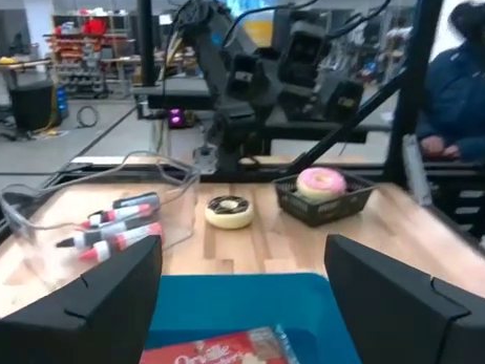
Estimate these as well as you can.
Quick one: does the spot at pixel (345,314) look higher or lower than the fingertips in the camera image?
lower
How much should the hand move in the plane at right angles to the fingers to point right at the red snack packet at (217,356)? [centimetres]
left: 0.8 centimeters and down: 20.0 centimeters
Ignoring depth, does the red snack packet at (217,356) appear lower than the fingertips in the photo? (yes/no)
yes
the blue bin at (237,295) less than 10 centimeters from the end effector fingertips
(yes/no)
no
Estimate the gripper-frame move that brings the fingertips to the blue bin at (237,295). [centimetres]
right: 1.3 centimeters, down: 17.1 centimeters and forward: 19.8 centimeters
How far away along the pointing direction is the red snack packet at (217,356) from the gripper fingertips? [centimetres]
~14.6 centimeters
